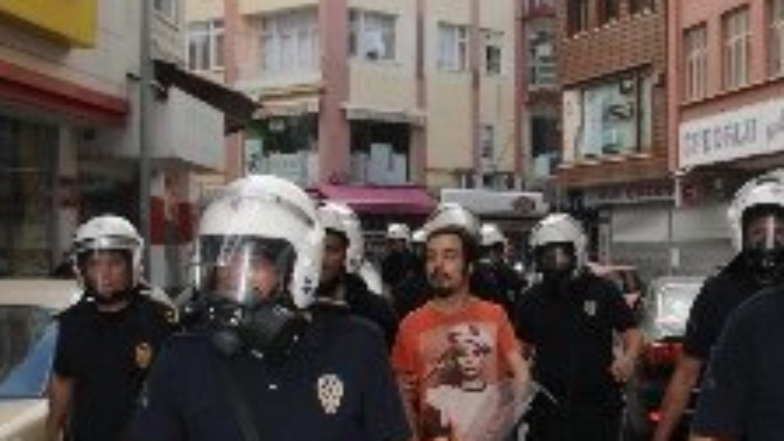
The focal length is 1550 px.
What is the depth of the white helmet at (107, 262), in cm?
590.2
